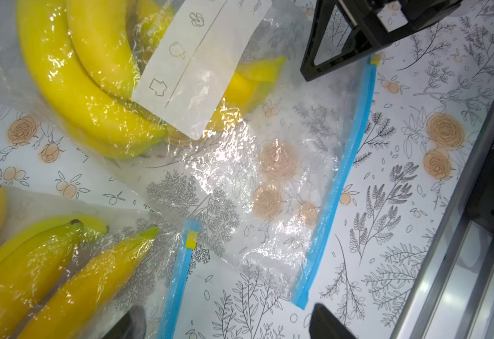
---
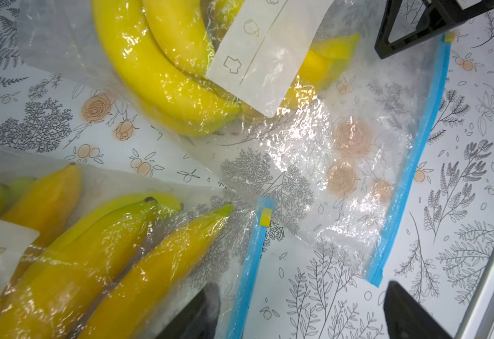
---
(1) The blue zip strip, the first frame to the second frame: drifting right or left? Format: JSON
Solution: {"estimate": "right"}
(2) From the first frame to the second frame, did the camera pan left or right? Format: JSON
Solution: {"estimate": "left"}
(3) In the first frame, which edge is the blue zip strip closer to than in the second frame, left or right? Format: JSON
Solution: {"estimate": "left"}
